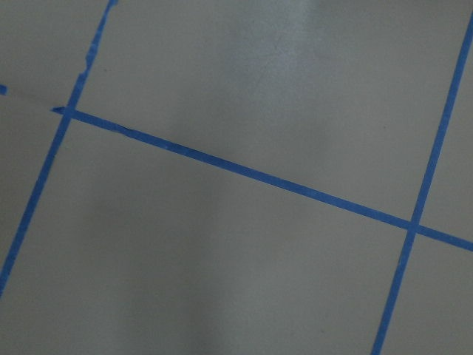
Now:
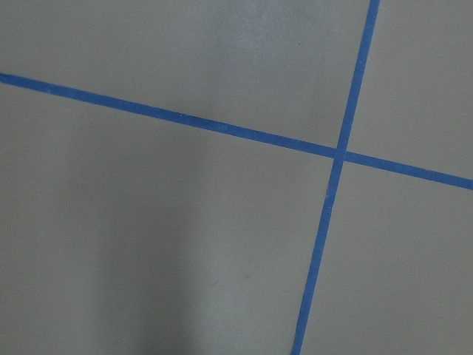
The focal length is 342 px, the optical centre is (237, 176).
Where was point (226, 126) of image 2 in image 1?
[314, 192]
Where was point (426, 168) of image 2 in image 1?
out of view
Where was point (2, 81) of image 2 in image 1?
[123, 134]
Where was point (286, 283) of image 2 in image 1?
[356, 342]
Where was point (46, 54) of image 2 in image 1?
[165, 114]
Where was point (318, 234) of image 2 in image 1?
[389, 298]
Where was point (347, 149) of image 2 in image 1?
[420, 223]
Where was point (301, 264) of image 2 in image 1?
[371, 325]
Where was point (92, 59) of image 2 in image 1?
[203, 122]
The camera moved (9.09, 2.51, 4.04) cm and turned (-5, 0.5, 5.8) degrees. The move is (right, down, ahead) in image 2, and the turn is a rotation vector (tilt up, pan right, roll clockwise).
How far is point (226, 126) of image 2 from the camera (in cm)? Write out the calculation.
Match in image 1: (314, 192)
Lens distortion: small
Without the rotation = (314, 192) rotated by (5, -0.5, -5.8) degrees = (311, 154)
Shift in x = 311 - 226 = 85 px
Pixels from centre = 311 - 237 = 74 px
Depth = (focal length * move right - pixels from centre * move ahead) / shift = (342 * 9.09 - 74 * 4.04) / 85 = (3108.78 - 298.96) / 85 = 2809.82 / 85 = 33.1 cm
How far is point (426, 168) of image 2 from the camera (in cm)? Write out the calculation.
Match in image 1: out of view, so can't triangulate
Depth: about 34.5 cm
